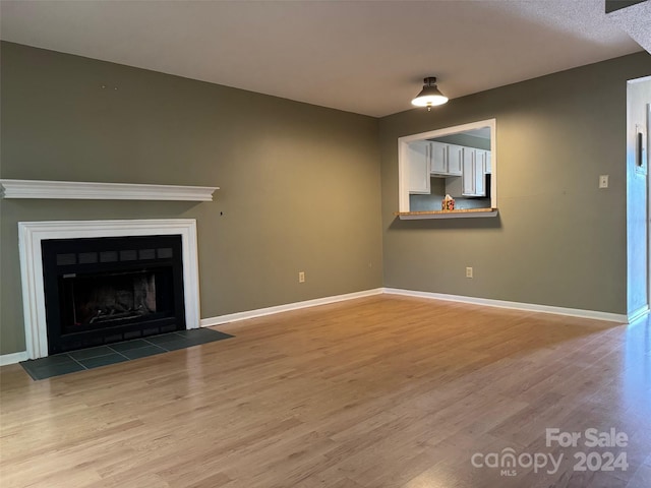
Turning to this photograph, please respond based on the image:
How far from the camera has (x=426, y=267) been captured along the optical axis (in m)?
5.63

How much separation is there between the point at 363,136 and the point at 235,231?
2.36 meters

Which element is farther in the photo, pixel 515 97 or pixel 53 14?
pixel 515 97

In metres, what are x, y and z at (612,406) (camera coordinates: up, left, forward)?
(-0.86, -1.52, 2.29)

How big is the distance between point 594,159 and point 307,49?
2.92 meters

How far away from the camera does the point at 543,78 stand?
4457 millimetres

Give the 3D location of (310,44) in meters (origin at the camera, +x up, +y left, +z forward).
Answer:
(1.60, 0.12, 3.46)

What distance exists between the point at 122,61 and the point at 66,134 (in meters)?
0.81

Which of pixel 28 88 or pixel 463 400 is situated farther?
pixel 28 88

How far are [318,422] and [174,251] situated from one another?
2556 mm

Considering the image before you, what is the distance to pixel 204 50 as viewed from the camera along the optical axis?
3557mm

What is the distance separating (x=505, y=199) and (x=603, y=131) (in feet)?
3.70

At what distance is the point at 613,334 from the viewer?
366 cm

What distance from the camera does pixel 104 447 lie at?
201 cm

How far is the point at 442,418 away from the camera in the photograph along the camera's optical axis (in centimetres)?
220

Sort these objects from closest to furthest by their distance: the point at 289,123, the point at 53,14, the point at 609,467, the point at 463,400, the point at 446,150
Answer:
the point at 609,467 → the point at 463,400 → the point at 53,14 → the point at 289,123 → the point at 446,150

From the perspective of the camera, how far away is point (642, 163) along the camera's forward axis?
435cm

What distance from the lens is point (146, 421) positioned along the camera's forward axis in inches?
89.4

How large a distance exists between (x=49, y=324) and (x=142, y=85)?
2229mm

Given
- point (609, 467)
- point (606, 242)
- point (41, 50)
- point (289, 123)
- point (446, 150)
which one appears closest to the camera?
point (609, 467)

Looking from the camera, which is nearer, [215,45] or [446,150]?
[215,45]

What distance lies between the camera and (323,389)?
2.62 meters

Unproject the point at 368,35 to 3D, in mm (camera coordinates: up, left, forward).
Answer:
(1605, -332, 3314)
